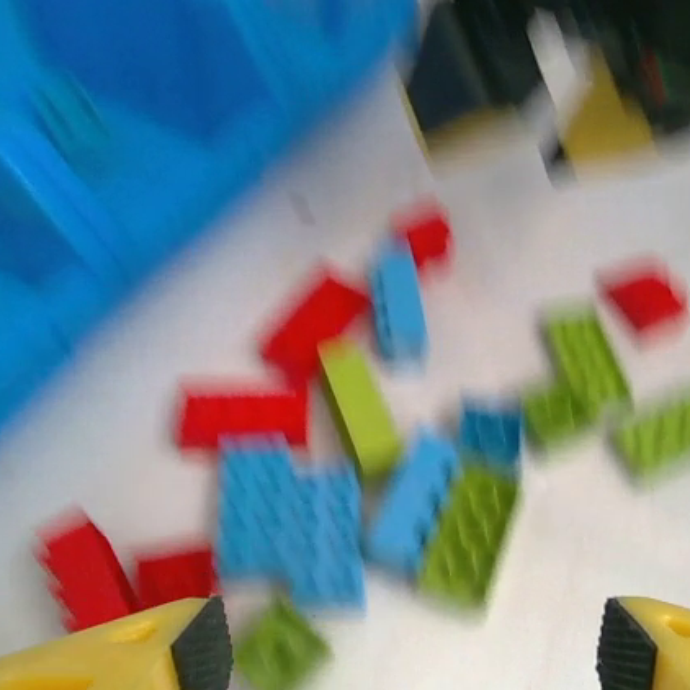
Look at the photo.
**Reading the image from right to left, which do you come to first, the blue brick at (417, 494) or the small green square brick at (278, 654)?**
The blue brick

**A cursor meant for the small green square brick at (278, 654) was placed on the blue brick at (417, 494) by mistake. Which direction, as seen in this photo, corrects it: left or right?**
Left

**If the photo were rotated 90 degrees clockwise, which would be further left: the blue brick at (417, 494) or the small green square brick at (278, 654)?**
The small green square brick

